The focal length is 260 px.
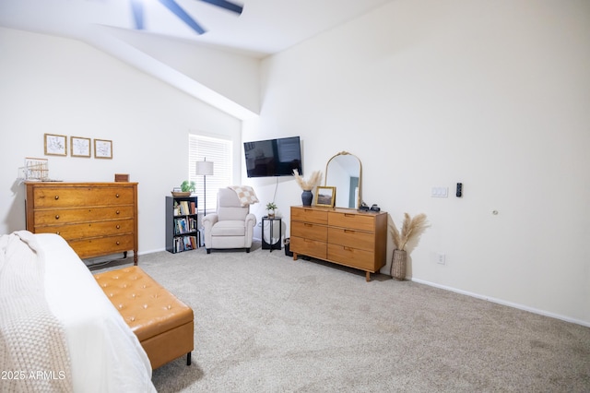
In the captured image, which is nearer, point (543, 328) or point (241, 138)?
point (543, 328)

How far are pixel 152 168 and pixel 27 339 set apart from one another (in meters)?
3.81

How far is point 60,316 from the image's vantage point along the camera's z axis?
1.00m

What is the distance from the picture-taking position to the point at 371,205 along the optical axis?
362 cm

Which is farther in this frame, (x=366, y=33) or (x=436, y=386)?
(x=366, y=33)

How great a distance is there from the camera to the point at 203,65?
13.8 feet

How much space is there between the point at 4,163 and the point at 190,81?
252 cm

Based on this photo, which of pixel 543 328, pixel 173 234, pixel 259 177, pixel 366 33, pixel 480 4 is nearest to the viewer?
pixel 543 328

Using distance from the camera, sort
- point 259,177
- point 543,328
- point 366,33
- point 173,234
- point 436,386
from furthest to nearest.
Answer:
point 259,177, point 173,234, point 366,33, point 543,328, point 436,386

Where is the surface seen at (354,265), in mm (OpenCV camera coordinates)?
(744, 859, 3301)

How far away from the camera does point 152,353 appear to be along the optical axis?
149 centimetres

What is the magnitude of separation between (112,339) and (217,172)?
4.40 meters

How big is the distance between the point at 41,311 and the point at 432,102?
360cm

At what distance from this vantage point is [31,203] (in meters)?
2.86

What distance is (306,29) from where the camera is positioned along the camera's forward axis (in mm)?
3893

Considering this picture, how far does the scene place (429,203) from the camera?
312 centimetres

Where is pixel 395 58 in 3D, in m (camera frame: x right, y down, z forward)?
(1.27, -1.73, 3.32)

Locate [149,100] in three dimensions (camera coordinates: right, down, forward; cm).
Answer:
(-232, -154, 421)

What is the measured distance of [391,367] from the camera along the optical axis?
1737 millimetres

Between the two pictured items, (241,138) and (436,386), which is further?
(241,138)

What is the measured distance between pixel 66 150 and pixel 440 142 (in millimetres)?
4721

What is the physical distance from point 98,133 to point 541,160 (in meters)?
5.30

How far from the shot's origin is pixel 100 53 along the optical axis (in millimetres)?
3723
